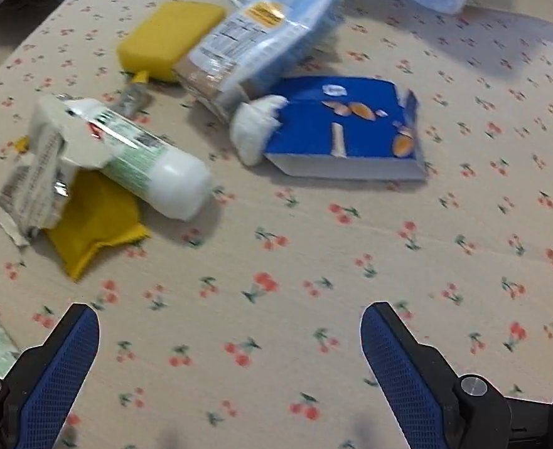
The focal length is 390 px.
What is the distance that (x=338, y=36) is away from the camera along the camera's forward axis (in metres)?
0.316

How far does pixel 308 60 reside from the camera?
297 millimetres

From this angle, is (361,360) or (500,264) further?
(500,264)

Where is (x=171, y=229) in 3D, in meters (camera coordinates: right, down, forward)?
(-0.061, 0.003, 0.221)

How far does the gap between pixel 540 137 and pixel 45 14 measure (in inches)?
51.06

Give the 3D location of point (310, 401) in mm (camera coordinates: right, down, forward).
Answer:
(18, 86, 175)

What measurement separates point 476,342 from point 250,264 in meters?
0.135

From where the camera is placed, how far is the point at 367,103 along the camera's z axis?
243mm

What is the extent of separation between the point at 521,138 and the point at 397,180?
12.6 centimetres

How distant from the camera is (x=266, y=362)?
185mm

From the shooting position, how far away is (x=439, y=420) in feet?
0.224

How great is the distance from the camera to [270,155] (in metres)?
0.226

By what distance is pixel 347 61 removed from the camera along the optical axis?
11.70 inches

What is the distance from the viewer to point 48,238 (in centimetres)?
21.5

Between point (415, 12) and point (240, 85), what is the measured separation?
0.239 m

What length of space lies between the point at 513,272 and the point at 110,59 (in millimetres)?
360

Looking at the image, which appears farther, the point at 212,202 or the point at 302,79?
the point at 302,79

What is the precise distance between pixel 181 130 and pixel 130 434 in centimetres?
19.7

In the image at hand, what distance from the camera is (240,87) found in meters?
0.227

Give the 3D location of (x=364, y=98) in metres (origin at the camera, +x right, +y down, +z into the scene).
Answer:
(0.060, -0.083, 0.245)

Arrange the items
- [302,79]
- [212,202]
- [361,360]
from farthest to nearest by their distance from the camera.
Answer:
[302,79], [212,202], [361,360]

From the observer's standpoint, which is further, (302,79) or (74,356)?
(302,79)

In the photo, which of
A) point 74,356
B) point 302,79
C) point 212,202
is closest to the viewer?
point 74,356
